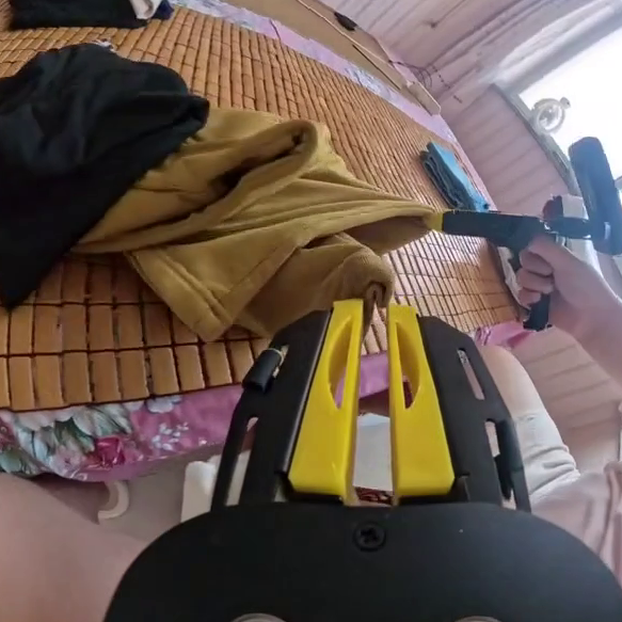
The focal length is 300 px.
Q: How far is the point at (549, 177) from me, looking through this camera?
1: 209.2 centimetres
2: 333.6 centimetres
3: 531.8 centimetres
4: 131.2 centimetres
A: 4
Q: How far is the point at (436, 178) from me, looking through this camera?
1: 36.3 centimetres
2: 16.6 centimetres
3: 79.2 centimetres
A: 3
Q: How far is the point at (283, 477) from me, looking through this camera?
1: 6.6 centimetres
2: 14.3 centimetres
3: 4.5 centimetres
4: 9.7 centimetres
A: 1
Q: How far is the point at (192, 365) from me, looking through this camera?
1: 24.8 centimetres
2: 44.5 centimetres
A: 1
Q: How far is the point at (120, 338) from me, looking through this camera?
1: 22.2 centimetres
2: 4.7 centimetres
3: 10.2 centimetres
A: 1
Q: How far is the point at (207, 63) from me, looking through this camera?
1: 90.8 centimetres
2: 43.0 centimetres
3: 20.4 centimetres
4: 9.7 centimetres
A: 2
